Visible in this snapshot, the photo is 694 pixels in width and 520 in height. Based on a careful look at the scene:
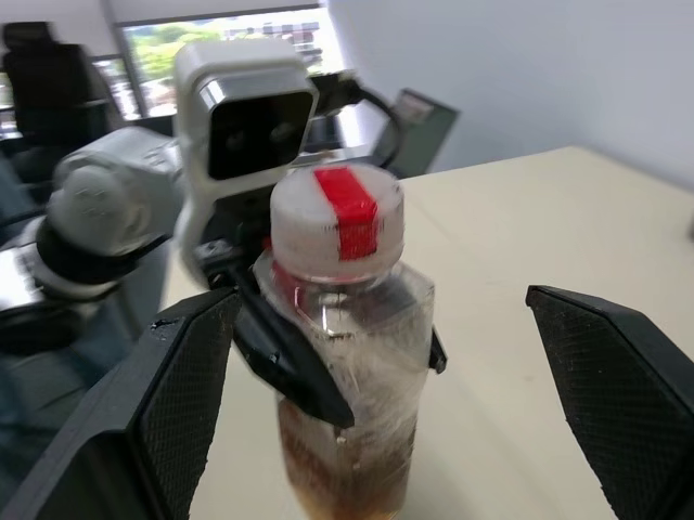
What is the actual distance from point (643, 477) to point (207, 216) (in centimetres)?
15.9

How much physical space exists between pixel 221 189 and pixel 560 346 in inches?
5.10

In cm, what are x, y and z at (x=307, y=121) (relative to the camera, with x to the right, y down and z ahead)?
(-1.2, -5.5, 16.6)

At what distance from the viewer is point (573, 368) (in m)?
0.086

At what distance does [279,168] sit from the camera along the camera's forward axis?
0.174 m

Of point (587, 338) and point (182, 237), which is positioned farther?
point (182, 237)

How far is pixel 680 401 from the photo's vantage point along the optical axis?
0.060 meters

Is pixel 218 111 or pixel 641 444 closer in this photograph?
pixel 641 444

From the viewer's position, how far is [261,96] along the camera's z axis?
14.5 cm

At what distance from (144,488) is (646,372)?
7.7 centimetres

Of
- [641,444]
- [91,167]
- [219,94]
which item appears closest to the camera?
[641,444]

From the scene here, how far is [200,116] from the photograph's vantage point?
143 millimetres

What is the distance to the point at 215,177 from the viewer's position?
16.1 centimetres

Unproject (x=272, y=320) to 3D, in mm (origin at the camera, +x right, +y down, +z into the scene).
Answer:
(-21, 18, 139)

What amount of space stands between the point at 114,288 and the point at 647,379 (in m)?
0.322

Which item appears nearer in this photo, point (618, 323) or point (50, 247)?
point (618, 323)

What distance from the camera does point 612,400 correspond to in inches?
2.87

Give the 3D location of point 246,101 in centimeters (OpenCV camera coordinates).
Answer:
(-3.1, -5.5, 14.3)

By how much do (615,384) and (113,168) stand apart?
0.253m

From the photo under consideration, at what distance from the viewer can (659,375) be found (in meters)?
0.064

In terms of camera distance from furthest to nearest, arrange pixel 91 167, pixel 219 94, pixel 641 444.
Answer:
1. pixel 91 167
2. pixel 219 94
3. pixel 641 444

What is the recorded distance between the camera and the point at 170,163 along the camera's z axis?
0.247 meters

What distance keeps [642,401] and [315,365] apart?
80 mm
